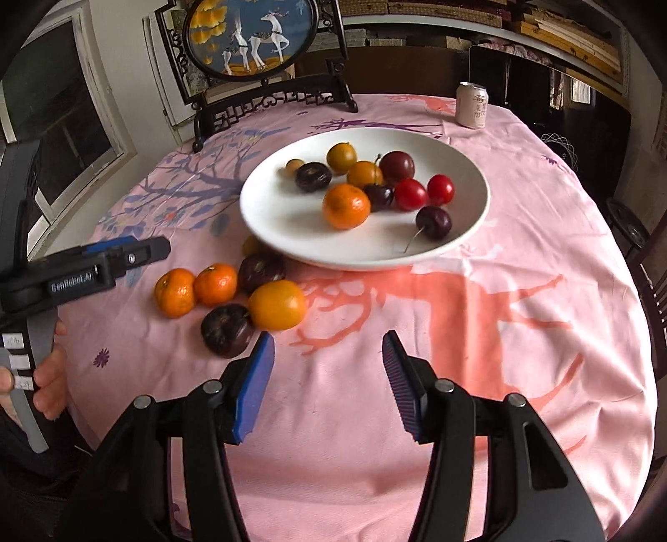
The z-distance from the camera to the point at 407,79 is 0.872 m.
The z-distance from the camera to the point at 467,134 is 0.357 m.
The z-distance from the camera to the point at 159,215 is 0.325 m.
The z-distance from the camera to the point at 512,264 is 0.182 m.
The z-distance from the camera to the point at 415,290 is 0.187 m.
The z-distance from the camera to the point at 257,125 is 0.504 m.
